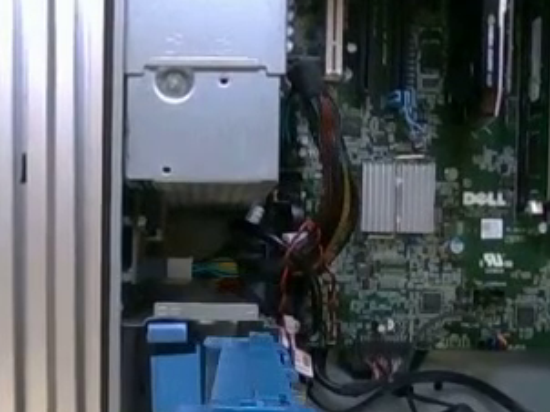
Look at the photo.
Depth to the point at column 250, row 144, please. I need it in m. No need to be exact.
0.30 m
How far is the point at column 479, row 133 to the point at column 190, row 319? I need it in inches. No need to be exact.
10 in
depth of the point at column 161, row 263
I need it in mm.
322 mm
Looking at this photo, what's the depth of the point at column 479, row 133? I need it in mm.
465 mm
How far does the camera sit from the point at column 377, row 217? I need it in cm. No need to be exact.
45 cm
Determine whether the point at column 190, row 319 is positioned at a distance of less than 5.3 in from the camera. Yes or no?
No
